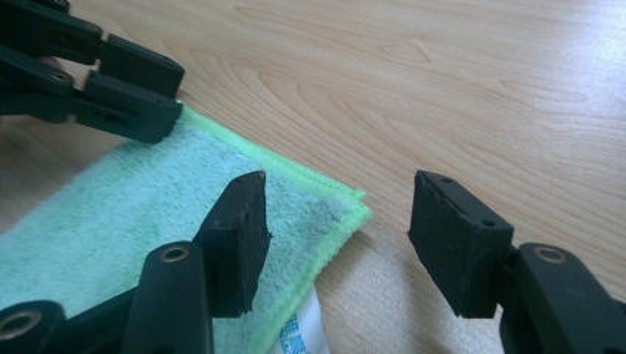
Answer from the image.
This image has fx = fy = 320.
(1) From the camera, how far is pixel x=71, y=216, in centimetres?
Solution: Depth: 13 centimetres.
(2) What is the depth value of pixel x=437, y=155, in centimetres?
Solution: Its depth is about 14 centimetres.
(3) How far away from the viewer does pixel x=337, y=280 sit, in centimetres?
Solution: Its depth is about 11 centimetres.
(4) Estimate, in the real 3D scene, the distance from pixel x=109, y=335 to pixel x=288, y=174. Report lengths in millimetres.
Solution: My estimate is 78 millimetres.
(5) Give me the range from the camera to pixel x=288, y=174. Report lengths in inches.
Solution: Looks like 5 inches.
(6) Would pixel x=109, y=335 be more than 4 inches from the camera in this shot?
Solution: no
